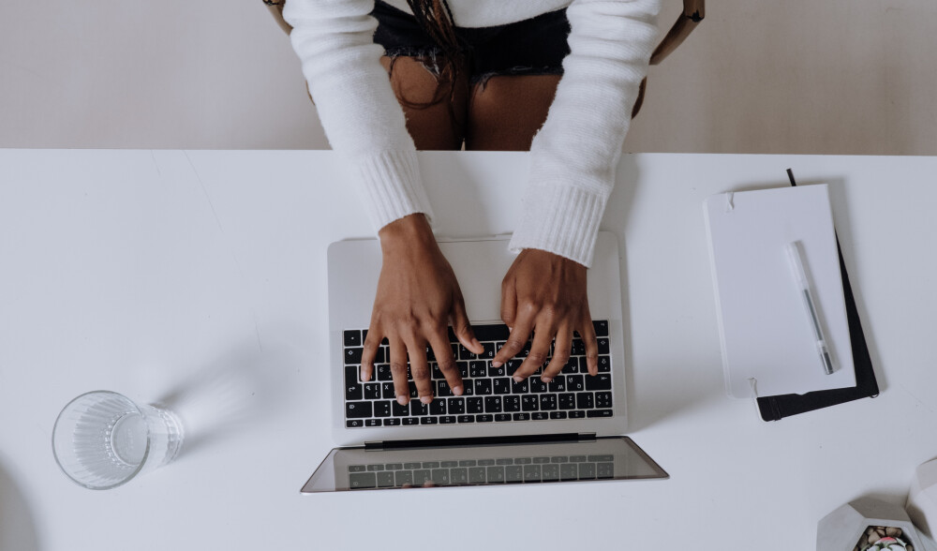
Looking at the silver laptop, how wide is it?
29.5 centimetres.

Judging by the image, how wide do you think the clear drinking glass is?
9.3 centimetres.

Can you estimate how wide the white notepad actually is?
13.2 centimetres.

